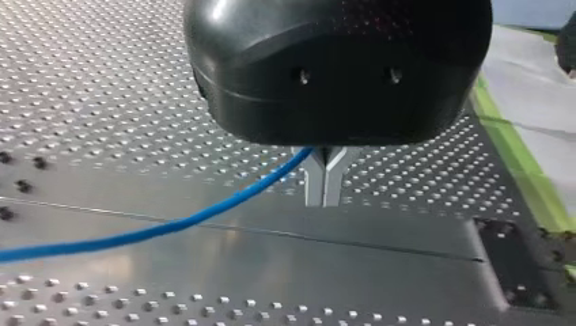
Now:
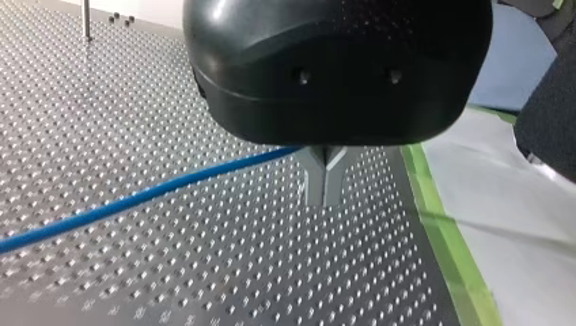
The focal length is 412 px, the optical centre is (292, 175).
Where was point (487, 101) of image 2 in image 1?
[528, 22]
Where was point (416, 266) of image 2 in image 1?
[484, 160]
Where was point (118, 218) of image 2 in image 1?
hidden
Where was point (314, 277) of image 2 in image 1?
[400, 167]
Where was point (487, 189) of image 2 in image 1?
[537, 100]
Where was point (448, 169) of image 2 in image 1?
[500, 82]
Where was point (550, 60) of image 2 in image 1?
out of view
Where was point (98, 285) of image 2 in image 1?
[232, 170]
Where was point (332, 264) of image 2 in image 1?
[412, 158]
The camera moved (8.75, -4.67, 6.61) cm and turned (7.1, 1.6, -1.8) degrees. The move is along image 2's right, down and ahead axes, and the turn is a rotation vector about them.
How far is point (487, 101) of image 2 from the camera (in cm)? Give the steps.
In image 1: (528, 22)
Lens distortion: small
With the camera's turn undone = (528, 22) rotated by (-7.1, -1.6, 1.8) degrees = (509, 86)
Shift in x = 509 - 487 = 22 px
Pixels from centre = 509 - 292 = 217 px
Depth = (focal length * move right - pixels from centre * move ahead) / shift = (412 * 8.75 - 217 * 6.61) / 22 = (3605 - 1434.37) / 22 = 2170.63 / 22 = 98.7 cm
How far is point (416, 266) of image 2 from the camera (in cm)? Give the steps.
In image 1: (484, 160)
Lens distortion: small
With the camera's turn undone = (484, 160) rotated by (-7.1, -1.6, 1.8) degrees = (470, 217)
Shift in x = 470 - 416 = 54 px
Pixels from centre = 470 - 292 = 178 px
Depth = (focal length * move right - pixels from centre * move ahead) / shift = (412 * 8.75 - 178 * 6.61) / 54 = (3605 - 1176.58) / 54 = 2428.42 / 54 = 45.0 cm
